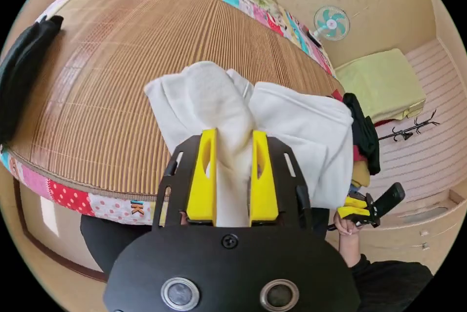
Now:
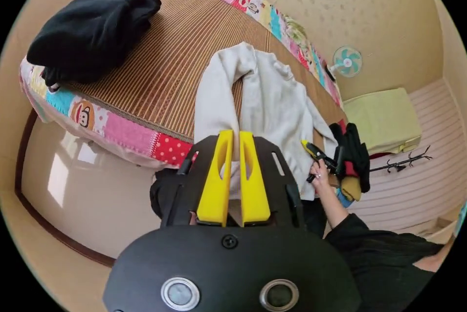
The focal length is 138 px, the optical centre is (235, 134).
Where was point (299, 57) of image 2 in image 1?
[267, 22]
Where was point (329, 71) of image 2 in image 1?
[313, 36]
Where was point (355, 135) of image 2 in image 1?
[357, 110]
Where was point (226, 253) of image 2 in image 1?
on the gripper
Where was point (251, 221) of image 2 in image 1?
on the gripper
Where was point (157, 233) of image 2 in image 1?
on the gripper
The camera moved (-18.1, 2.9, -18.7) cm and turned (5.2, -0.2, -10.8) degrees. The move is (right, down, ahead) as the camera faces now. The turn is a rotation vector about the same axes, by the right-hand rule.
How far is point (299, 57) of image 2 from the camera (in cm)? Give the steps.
In image 1: (267, 22)
Lens distortion: too large to triangulate
Depth by eye ~ 93.6 cm
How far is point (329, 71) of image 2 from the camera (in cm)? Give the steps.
In image 1: (313, 36)
Lens distortion: too large to triangulate
Depth by eye ~ 136.9 cm
